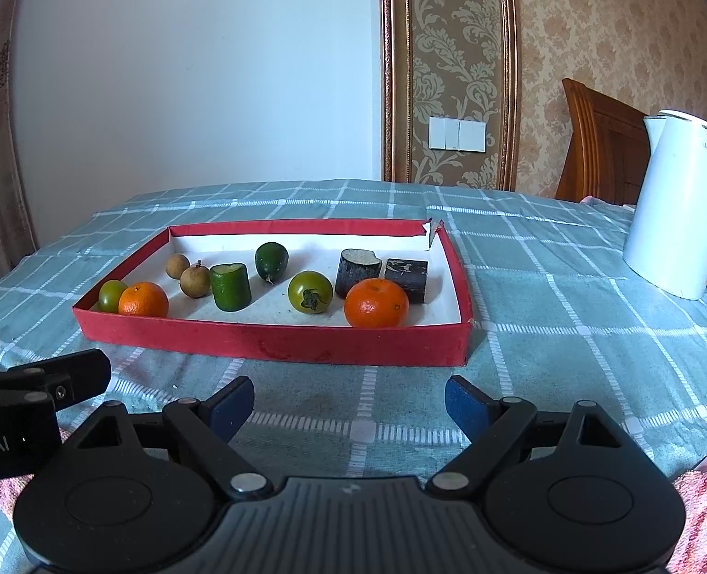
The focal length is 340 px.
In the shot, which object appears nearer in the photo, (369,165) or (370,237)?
(370,237)

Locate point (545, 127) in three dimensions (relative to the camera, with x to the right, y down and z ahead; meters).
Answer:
(0.641, -0.538, 0.928)

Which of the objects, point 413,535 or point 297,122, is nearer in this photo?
point 413,535

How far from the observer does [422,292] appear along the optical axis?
0.27 m

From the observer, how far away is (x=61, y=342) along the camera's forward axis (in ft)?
0.76

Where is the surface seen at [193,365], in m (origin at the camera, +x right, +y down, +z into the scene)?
(-0.113, 0.055, 0.219)

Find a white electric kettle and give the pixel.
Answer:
[675,204]

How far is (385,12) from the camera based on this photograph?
26.42 inches

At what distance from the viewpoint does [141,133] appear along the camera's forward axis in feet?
2.63

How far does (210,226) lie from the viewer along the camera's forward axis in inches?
14.92

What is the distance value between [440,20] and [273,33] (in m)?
0.45

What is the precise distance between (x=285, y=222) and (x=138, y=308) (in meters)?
0.19

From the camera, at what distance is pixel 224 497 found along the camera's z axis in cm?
5.2

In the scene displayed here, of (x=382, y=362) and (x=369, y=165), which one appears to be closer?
(x=382, y=362)

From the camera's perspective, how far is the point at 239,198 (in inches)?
24.14

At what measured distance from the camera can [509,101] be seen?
2.728ft

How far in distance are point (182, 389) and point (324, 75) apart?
901 millimetres

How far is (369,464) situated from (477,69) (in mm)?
998

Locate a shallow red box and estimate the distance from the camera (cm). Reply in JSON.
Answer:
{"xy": [271, 344], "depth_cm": 21.3}
